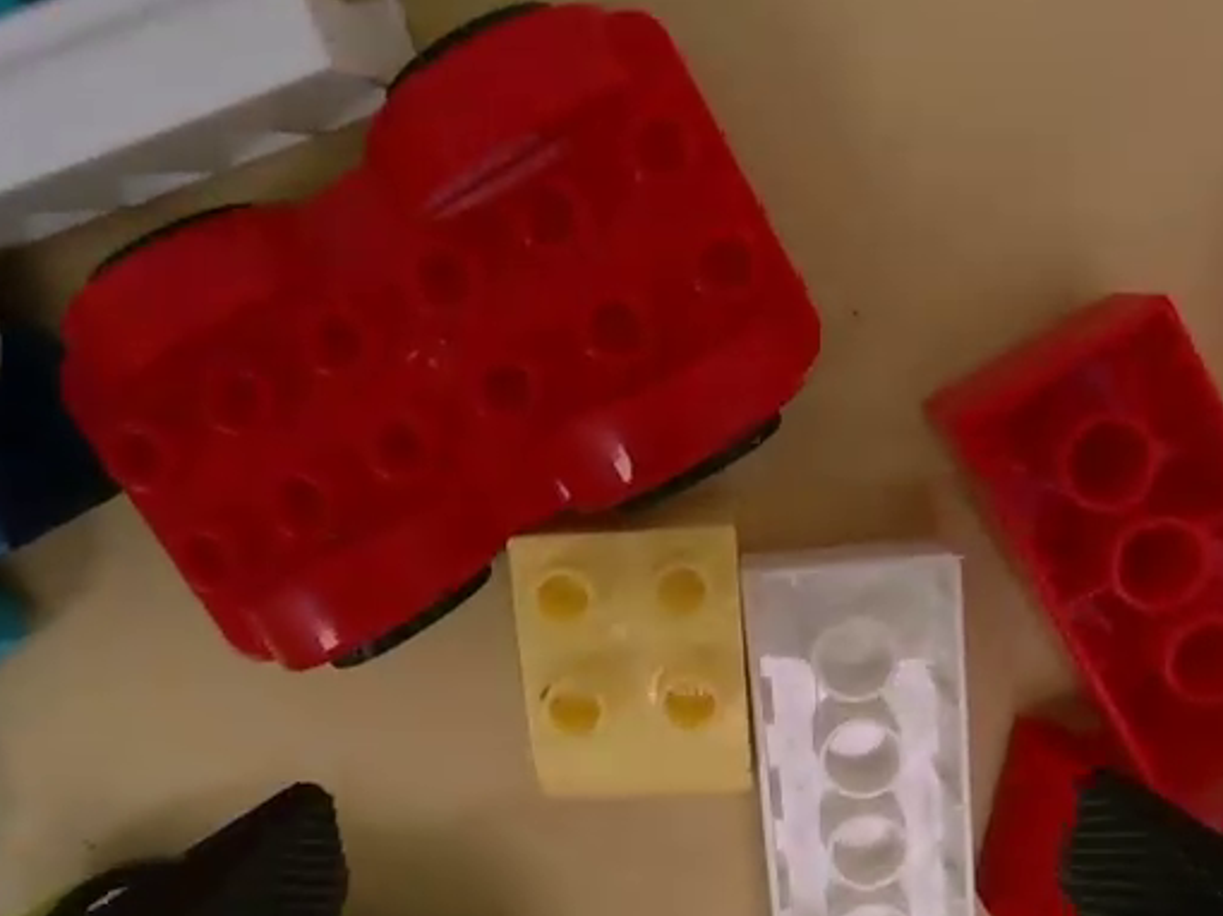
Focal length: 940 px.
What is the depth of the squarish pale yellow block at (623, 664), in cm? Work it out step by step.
Real size ≈ 3.2 cm
Opposite edges: (521, 671), (743, 657)
Apparent size = √((743 − 521)² + (671 − 657)²) = 222 px
Distance from the camera = focal length × real size / apparent size = 940 × 3.2 / 222 = 13.5 cm
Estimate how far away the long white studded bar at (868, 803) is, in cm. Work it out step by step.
Real size ≈ 3.2 cm
Opposite edges: (761, 809), (970, 799)
Apparent size = √((970 − 761)² + (809 − 799)²) = 209 px
Distance from the camera = focal length × real size / apparent size = 940 × 3.2 / 209 = 14.4 cm
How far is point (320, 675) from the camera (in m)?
0.16
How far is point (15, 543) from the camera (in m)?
0.12
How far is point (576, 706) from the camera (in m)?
0.14
